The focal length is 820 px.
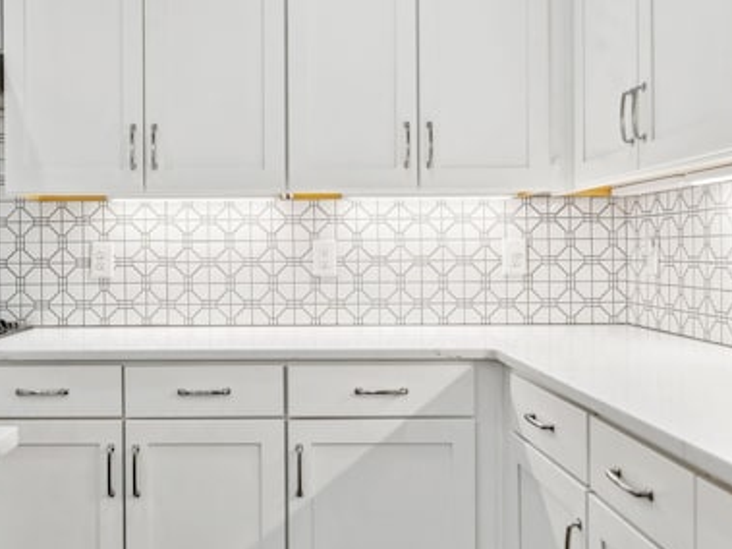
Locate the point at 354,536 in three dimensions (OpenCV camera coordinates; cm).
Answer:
(-4, 72, 227)

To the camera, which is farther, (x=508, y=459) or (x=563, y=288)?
(x=563, y=288)

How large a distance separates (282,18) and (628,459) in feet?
5.49

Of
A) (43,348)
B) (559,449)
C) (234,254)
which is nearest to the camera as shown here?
(559,449)

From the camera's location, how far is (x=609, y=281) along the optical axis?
2.92 metres

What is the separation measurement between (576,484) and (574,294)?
1300 mm

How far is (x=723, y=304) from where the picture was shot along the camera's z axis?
7.49ft

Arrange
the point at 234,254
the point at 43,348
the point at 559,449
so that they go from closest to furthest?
the point at 559,449 < the point at 43,348 < the point at 234,254

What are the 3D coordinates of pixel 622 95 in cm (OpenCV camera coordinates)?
(64, -45, 213)

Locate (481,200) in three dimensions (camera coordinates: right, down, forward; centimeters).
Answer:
(39, -26, 286)

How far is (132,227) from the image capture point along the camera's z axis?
279 centimetres

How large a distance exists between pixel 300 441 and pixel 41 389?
730 millimetres

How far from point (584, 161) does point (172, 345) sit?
1.31 metres

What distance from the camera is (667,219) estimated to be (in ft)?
8.57

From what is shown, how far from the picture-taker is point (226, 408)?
2239 millimetres

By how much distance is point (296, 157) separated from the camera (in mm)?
2498

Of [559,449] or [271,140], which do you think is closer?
[559,449]

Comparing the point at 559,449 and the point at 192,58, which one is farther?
the point at 192,58

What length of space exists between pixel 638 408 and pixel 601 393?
148 mm

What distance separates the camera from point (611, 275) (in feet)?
9.57

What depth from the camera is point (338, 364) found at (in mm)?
2263

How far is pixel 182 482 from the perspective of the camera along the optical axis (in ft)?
7.32

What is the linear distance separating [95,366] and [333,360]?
2.16 feet
